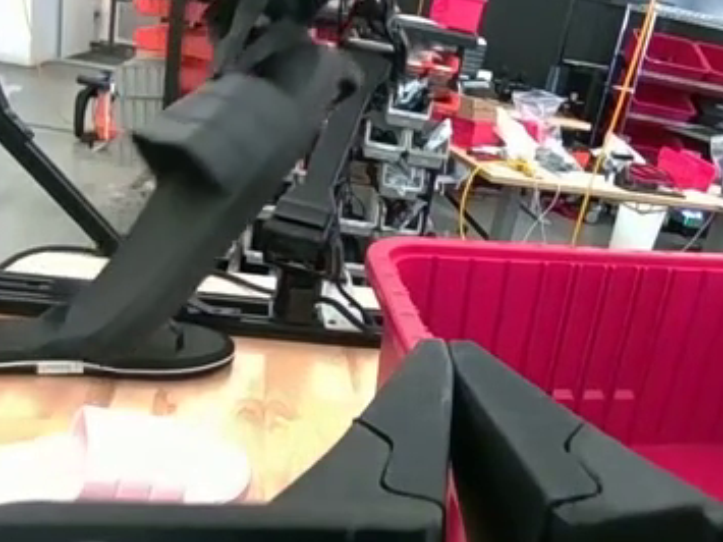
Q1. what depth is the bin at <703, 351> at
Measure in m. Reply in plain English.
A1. The distance between the lens and the bin at <703, 351> is 0.624 metres.

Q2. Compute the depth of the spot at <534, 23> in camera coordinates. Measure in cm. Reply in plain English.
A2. The range from the camera to the spot at <534, 23> is 458.8 centimetres.

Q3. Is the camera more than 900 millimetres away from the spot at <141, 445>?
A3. No

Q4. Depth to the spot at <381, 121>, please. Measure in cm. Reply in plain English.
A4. From the lens, the spot at <381, 121> is about 232.4 centimetres away.

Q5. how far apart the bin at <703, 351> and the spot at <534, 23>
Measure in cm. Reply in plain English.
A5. From the bin at <703, 351> to the spot at <534, 23> it is 446.0 centimetres.

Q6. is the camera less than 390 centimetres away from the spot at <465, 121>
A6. Yes

